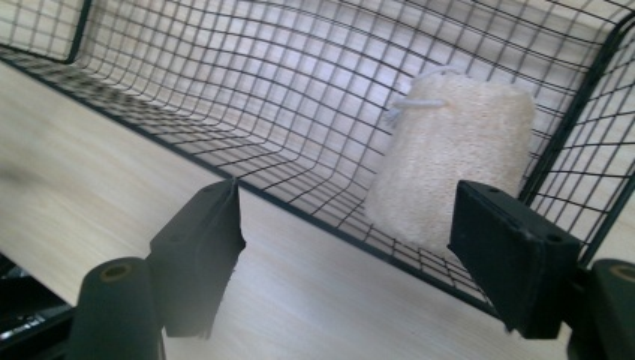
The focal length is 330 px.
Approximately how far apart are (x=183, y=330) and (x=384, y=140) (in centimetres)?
16.4

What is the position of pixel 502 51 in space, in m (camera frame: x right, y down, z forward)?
(0.106, -0.073, 0.185)

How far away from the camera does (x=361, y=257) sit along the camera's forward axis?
0.214 m

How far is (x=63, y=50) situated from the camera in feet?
0.953

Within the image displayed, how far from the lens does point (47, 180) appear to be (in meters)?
0.304

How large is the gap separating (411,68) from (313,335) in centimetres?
18.9

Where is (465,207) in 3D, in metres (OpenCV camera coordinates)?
(0.042, 0.008, 0.092)

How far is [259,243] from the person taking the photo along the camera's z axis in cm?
23.7

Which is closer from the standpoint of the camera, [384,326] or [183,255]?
[183,255]

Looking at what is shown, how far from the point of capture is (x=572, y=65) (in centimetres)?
17.4

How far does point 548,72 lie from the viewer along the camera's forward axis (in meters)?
0.179

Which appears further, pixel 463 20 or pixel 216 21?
pixel 216 21

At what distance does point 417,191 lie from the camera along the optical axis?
0.140 meters

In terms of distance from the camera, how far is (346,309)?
0.219 m

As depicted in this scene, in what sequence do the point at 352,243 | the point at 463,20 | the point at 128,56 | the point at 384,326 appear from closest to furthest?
the point at 352,243 < the point at 463,20 < the point at 384,326 < the point at 128,56

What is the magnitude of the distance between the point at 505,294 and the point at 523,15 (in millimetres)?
174

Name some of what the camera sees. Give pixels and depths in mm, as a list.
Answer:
- pale loofah [451, 168]: 137 mm

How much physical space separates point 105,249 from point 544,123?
34.2 centimetres
